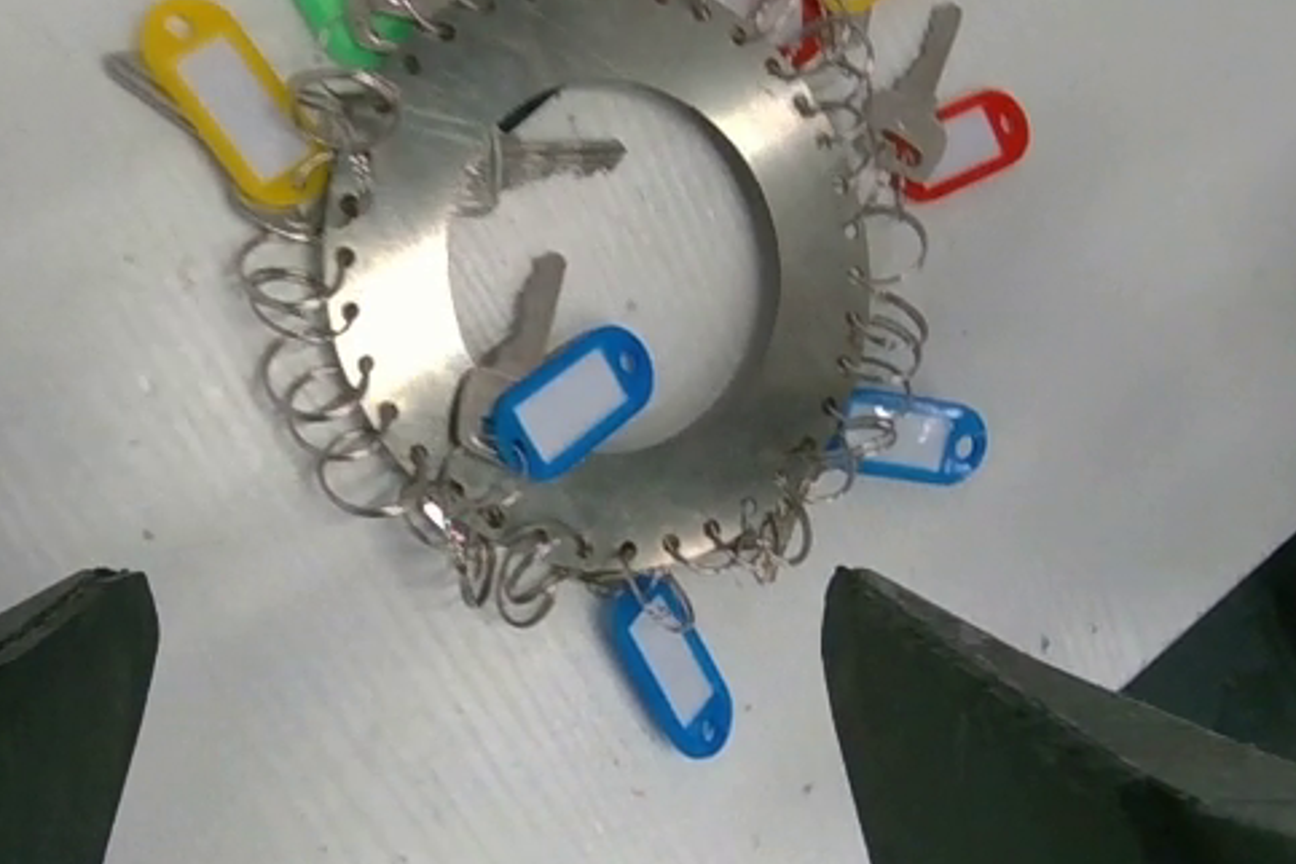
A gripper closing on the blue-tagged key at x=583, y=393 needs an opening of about 2.3 centimetres.
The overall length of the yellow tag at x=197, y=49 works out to 5.0 centimetres.
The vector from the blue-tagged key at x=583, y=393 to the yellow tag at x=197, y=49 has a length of 11.1 centimetres.
